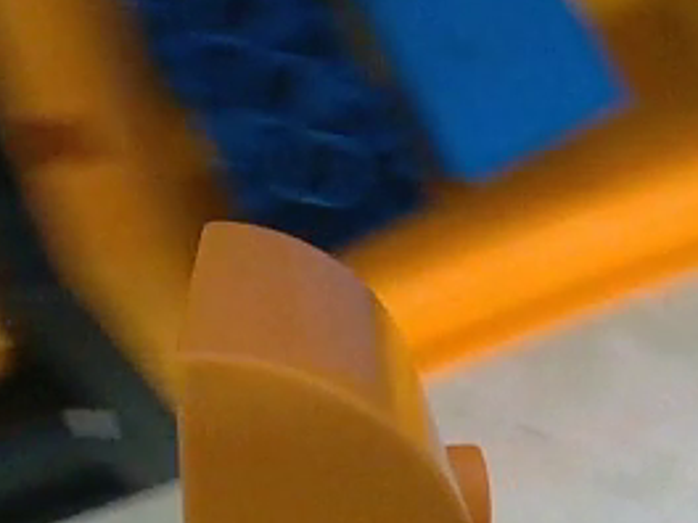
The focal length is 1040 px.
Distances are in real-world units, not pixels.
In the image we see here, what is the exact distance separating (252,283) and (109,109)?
7.2 cm

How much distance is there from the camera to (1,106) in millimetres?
132

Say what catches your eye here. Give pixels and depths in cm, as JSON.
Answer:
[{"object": "yellow-orange curved brick", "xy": [302, 500], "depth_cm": 6.4}]

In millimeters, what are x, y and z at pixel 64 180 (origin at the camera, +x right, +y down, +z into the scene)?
(-36, -10, 132)

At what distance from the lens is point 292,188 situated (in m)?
0.18

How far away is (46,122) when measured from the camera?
0.432 ft

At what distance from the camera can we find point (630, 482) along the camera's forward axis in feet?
0.71

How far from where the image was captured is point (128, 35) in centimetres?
17.4

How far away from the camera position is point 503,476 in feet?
0.71

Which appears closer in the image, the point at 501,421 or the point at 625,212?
the point at 625,212

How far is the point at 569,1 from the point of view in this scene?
0.578 feet

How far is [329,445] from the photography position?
6.3 centimetres

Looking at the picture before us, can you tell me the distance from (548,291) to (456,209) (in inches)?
0.84

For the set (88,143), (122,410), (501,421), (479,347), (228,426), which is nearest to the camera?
(228,426)

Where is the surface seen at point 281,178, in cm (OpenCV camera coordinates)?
(-1.2, -1.5, 18.5)

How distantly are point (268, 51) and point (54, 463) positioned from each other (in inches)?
3.11

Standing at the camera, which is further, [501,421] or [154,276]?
[501,421]
